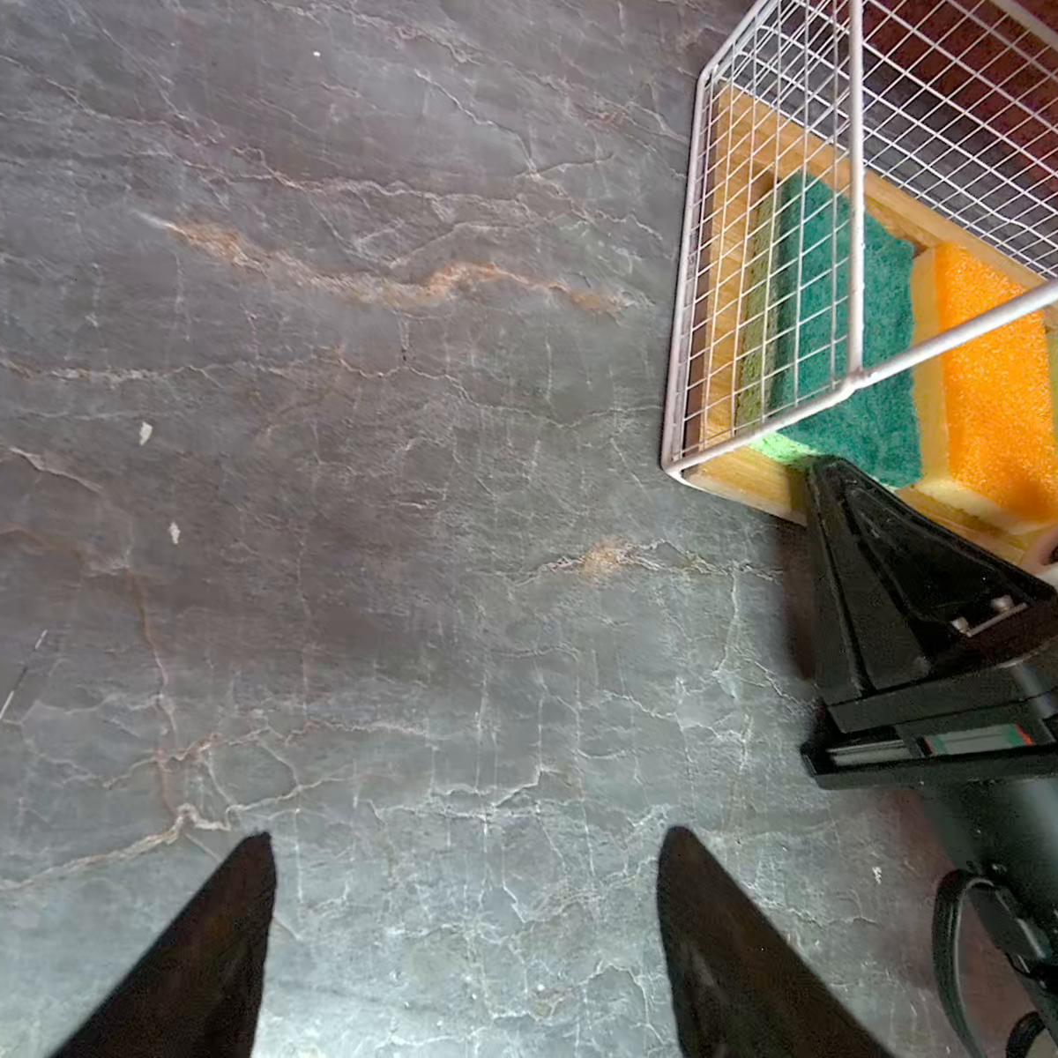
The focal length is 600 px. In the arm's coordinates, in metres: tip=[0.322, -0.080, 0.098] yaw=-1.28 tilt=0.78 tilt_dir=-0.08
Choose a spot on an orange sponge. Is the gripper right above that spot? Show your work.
Orange sponge: pixel (980, 387)
Spot straight below the gripper: (355, 784)
Gap right in the picture: about 0.267 m
Gap up in the picture: about 0.147 m
Picture right, in the arm's axes = (cos(yaw), sin(yaw)) = (cos(-1.28), sin(-1.28)) = (0.287, -0.958)
Picture up, in the arm's axes = (-sin(yaw), cos(yaw)) = (0.958, 0.287)
Move = gap right * picture right + gap up * picture up = 0.267 * (0.287, -0.958) + 0.147 * (0.958, 0.287) = (0.217, -0.214) m
New position = tip + move = (0.322, -0.080) + (0.217, -0.214) = (0.539, -0.294) m
Distance to move = sqrt(0.217^2 + (-0.214)^2) = 0.305 m
Lined up (within 0.02 m)? 0.305 >= 0.02, so no
